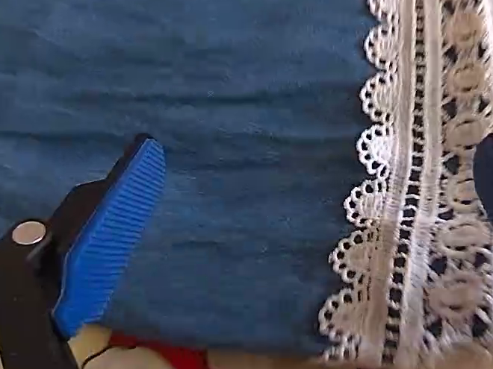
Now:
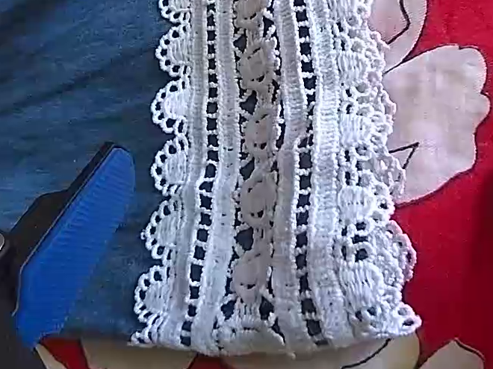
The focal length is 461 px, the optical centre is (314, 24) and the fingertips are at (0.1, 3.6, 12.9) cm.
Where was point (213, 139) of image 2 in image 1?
[414, 189]
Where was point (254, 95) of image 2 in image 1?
[456, 159]
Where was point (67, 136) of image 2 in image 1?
[233, 146]
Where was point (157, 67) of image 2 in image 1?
[359, 107]
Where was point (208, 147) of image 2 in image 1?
[408, 195]
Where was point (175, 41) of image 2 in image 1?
[381, 87]
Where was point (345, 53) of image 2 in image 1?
out of view
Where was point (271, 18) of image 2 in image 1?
[487, 99]
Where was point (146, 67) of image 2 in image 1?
[345, 104]
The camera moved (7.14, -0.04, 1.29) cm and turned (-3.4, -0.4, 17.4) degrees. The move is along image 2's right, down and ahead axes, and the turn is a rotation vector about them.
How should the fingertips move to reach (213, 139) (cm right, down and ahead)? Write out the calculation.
Same point in image 1: (414, 189)
Lens distortion: large, but it has little effect on this depth
Without the rotation = (414, 189) rotated by (3.4, 0.4, -17.4) degrees = (456, 122)
Disparity in x = 456 - 213 = 243 px
Pixels from centre = 456 - 314 = 142 px
Depth = (focal length · move right - pixels from centre · move ahead) / disparity = (461 · 7.14 - 142 · 1.29) / 243 = (3291.54 - 183.18) / 243 = 3108.36 / 243 = 12.8 cm
Right of the camera = (x - centre x) · depth / focal length = (213 - 314) · 12.8 / 461 = -2.8 cm
Down from the camera = (y - centre y) · depth / focal length = (139 - 24) · 12.8 / 461 = 3.2 cm
Offset = (right, down, depth) - fingertips = (-2.8, 3.2, 12.8) - (0.1, 3.6, 12.9) = (-2.9, -0.4, -0.1) cm
Would closing now pinch that exact spot? maybe
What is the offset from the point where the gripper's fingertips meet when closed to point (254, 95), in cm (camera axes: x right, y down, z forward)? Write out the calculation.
Same point in image 1: (456, 159)
Lens distortion: large, but it has little effect on this depth
Without the rotation = (456, 159) rotated by (3.4, 0.4, -17.4) degrees = (487, 82)
Disparity in x = 487 - 254 = 233 px
Pixels from centre = 487 - 314 = 173 px
Depth = (focal length · move right - pixels from centre · move ahead) / disparity = (461 · 7.14 - 173 · 1.29) / 233 = (3291.54 - 223.17) / 233 = 3068.37 / 233 = 13.2 cm
Right of the camera = (x - centre x) · depth / focal length = (254 - 314) · 13.2 / 461 = -1.7 cm
Down from the camera = (y - centre y) · depth / focal length = (95 - 24) · 13.2 / 461 = 2.0 cm
Offset = (right, down, depth) - fingertips = (-1.7, 2.0, 13.2) - (0.1, 3.6, 12.9) = (-1.8, -1.6, 0.3) cm
Would closing now pinch that exact spot? maybe
